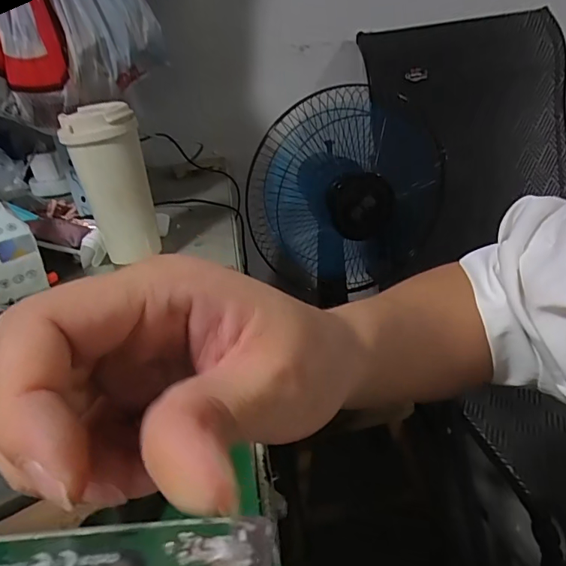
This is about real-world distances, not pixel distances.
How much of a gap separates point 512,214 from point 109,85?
0.532 metres

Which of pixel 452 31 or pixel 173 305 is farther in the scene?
pixel 452 31

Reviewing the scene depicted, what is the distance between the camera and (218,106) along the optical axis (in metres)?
1.428

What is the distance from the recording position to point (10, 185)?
0.674 m

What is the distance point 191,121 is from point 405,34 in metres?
0.724

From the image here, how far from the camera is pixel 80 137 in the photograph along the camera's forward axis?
19.85 inches

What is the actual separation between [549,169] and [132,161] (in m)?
0.986

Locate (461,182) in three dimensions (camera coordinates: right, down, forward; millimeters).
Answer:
(413, -234, 1075)

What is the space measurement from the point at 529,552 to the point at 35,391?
1.222 metres

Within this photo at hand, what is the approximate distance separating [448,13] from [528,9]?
224 mm

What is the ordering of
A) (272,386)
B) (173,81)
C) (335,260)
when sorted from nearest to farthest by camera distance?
(272,386) < (335,260) < (173,81)

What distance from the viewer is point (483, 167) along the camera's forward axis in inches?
41.98

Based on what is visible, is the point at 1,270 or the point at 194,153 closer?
the point at 1,270

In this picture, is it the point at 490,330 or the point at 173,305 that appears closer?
the point at 173,305

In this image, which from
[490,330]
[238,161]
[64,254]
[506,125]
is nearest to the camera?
[490,330]

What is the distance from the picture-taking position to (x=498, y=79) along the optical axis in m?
1.019

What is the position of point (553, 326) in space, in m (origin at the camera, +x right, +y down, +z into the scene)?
(0.145, 0.023, 0.249)

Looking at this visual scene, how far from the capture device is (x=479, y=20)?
1078mm

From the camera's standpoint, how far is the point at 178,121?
149.6 cm

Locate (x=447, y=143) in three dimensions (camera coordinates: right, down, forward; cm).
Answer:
(37.1, -31.6, 104.8)

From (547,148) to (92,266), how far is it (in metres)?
1.021

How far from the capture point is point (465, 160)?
105.3cm

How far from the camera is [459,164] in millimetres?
1056
